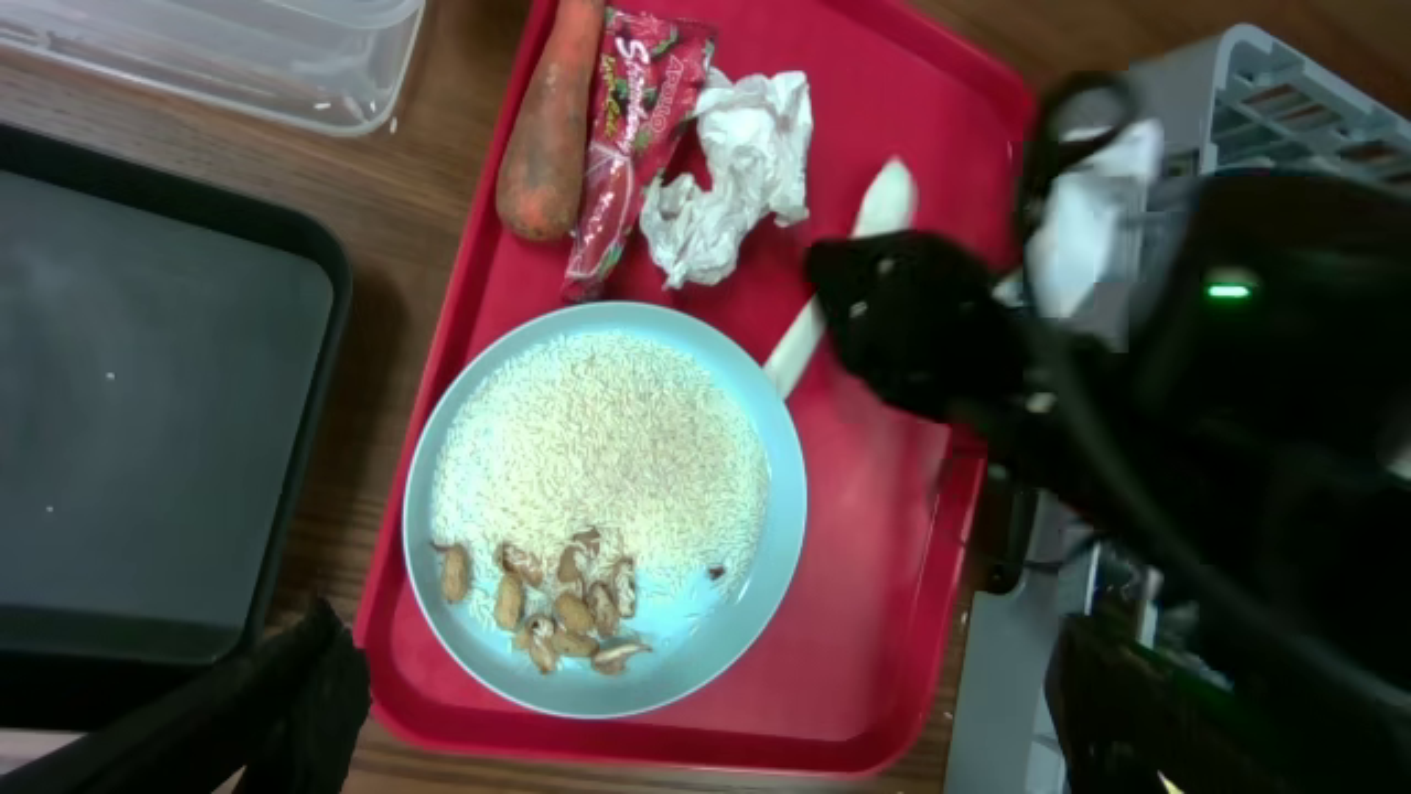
1. Check whether the pale blue plate measures more than 50 cm from side to side. Yes or no?
no
2. In the actual world, the pale blue plate located at (576, 693) is how far from the tissue located at (752, 111) in cm? Just the number.
27.2
